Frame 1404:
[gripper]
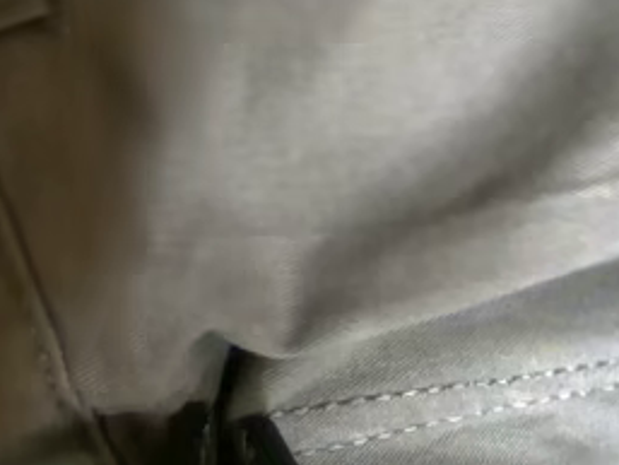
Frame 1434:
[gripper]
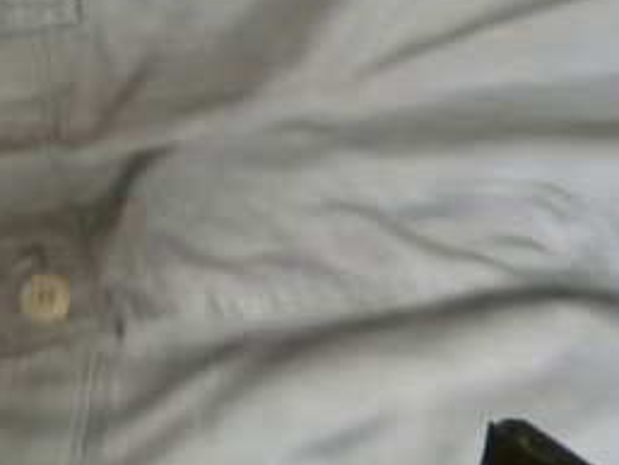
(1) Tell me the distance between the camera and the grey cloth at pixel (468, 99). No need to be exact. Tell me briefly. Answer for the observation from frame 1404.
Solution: About 104 millimetres from the camera.
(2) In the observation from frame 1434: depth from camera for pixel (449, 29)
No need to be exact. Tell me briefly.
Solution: Maybe 255 millimetres.
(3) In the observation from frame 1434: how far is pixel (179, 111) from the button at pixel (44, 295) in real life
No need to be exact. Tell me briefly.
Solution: 76 millimetres
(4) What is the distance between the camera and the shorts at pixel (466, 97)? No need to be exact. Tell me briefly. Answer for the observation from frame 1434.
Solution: Estimated at 264 millimetres.
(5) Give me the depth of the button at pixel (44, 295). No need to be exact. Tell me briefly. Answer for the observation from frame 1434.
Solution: Looks like 256 millimetres.
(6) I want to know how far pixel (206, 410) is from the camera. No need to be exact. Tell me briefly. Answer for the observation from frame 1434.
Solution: Roughly 282 millimetres from the viewpoint.
